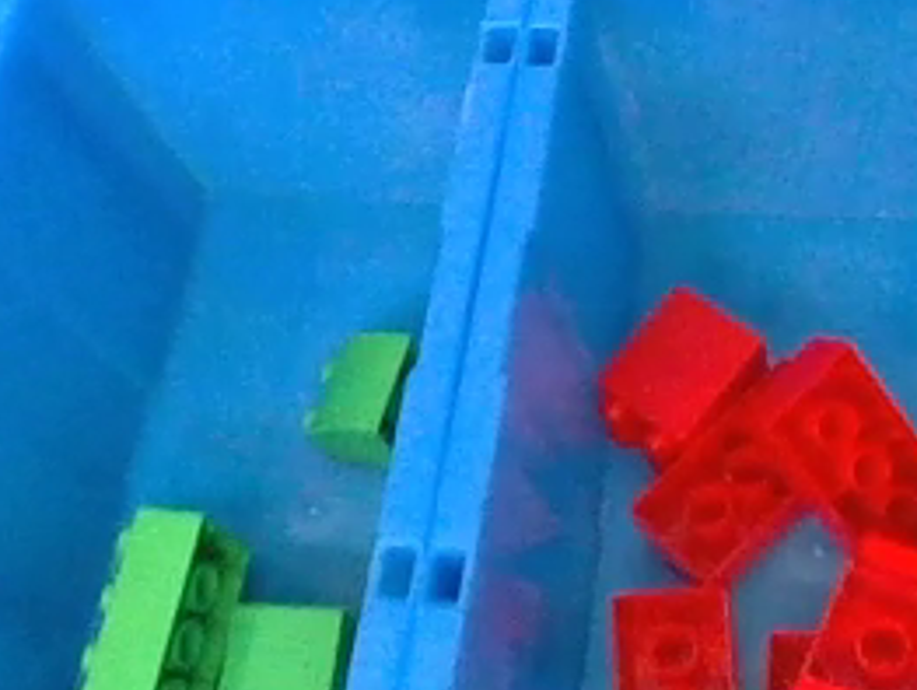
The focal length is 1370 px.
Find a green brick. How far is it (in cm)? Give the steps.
Position in the image: (152, 663)
Endpoints: (101, 622), (227, 655)
Size in the image = √((227 - 101)² + (655 - 622)²) = 130 px
Real size ≈ 3.6 cm
Distance = focal length × real size / size in the image = 1370 × 3.6 / 130 = 37.9 cm
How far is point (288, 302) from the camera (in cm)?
44.5
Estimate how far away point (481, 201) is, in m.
0.32
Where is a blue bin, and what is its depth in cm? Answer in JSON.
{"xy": [89, 190], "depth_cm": 40.3}
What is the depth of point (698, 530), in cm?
37.3
